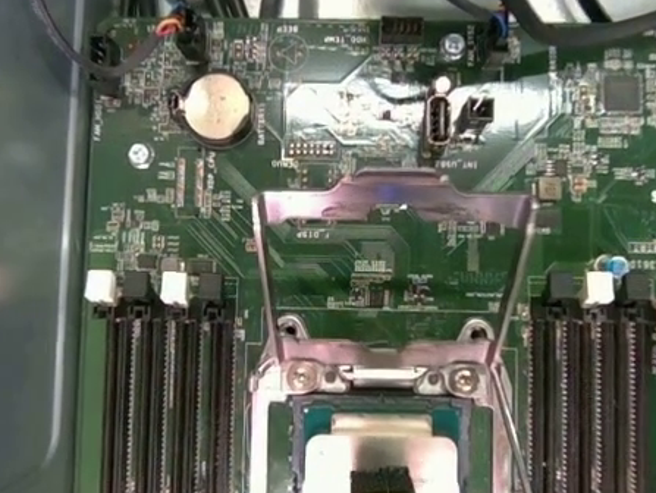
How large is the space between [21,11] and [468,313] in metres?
0.144

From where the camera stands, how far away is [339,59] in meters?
0.179

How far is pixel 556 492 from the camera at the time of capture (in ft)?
0.535

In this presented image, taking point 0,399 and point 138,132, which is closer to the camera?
point 0,399

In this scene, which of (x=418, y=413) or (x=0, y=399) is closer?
(x=0, y=399)

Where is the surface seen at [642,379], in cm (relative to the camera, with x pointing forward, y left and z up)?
(16.2, -9.0, -3.8)

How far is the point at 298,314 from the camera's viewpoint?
0.173 m

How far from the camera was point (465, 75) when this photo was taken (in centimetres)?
17.7

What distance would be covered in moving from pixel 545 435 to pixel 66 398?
13.9 centimetres

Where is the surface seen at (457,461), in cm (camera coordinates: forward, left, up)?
(16.2, -3.7, -6.1)

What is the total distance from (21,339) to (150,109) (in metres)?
0.076

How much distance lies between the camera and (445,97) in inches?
6.39

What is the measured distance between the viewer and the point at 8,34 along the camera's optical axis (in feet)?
0.473

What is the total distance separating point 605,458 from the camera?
162mm

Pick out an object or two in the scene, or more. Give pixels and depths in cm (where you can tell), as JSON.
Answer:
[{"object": "cpu cover", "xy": [396, 200]}, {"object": "green motherboard", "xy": [178, 226], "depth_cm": 17.7}]

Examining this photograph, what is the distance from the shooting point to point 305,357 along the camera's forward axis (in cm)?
16.8

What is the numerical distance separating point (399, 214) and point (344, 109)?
0.037 m
